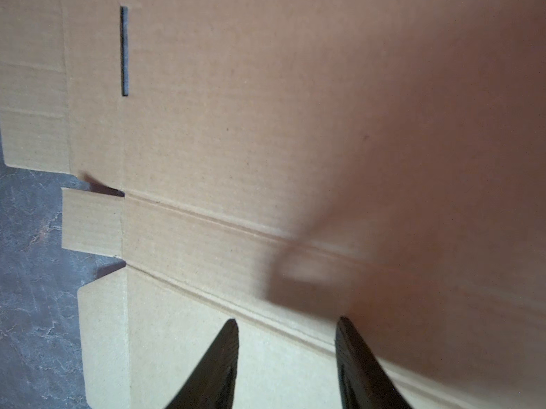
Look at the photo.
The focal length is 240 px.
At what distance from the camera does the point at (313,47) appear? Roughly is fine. around 0.09 m
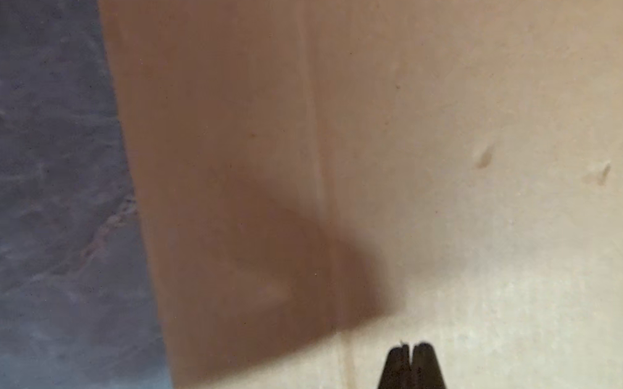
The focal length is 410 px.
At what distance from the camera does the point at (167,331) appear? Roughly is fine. around 0.12 m
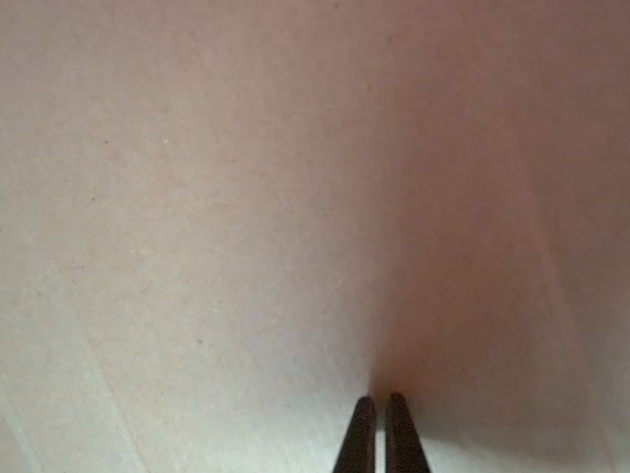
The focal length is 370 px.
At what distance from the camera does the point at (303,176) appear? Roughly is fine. around 0.09 m
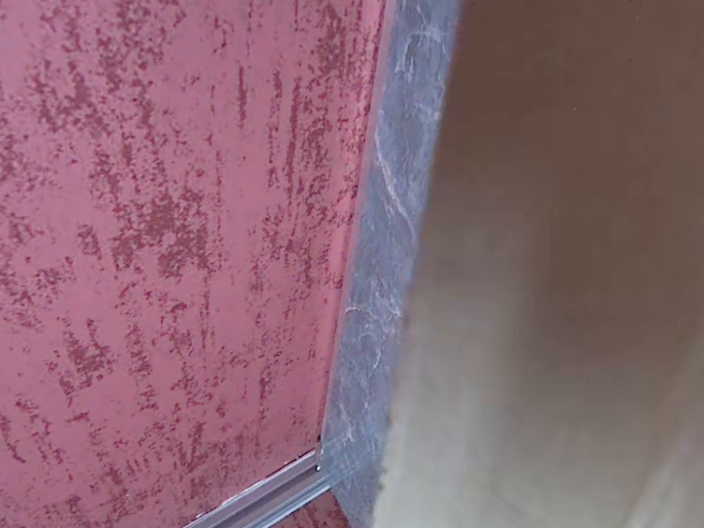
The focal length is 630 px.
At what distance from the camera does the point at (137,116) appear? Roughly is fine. around 0.31 m
